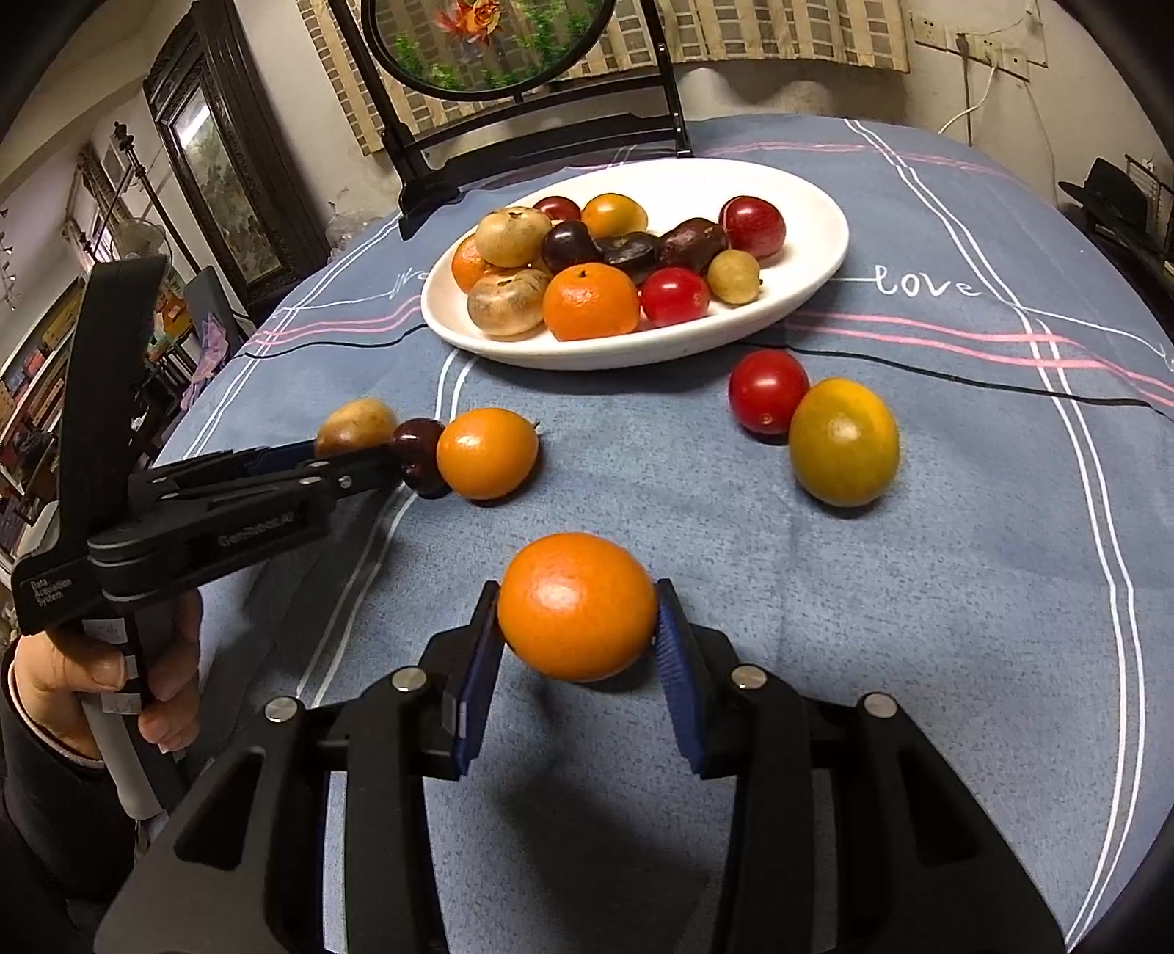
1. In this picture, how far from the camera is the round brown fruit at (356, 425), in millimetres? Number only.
186
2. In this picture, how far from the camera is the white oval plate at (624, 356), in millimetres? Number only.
170
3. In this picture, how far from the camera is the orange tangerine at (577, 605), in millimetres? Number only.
96
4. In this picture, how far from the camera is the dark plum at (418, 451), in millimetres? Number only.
173
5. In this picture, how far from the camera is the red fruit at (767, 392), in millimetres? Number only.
143
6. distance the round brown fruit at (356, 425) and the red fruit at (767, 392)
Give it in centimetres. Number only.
17.1
